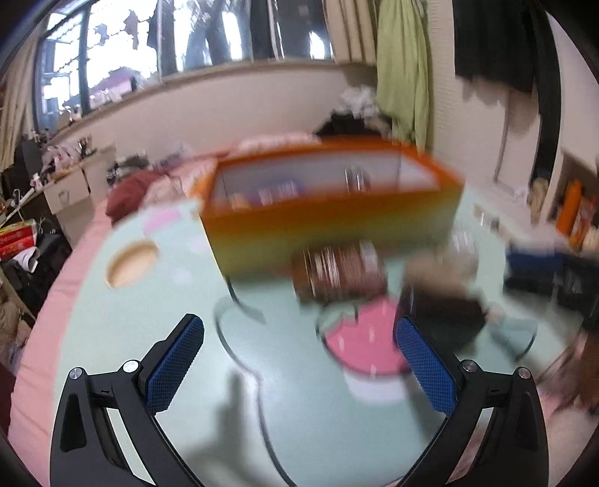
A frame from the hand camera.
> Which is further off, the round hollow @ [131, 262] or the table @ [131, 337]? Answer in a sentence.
Looking at the round hollow @ [131, 262] and the table @ [131, 337], the one further back is the round hollow.
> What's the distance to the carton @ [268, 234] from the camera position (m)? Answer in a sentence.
Looking through the camera, the carton @ [268, 234] is about 0.173 metres away.
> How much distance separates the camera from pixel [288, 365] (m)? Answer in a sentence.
Relative to the camera, pixel [288, 365] sits at a depth of 0.137 metres.
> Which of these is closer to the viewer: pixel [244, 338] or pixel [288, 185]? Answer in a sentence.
Of the two, pixel [244, 338] and pixel [288, 185], the one nearest the camera is pixel [244, 338].
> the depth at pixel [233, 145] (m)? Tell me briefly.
The photo places pixel [233, 145] at a depth of 1.307 metres.
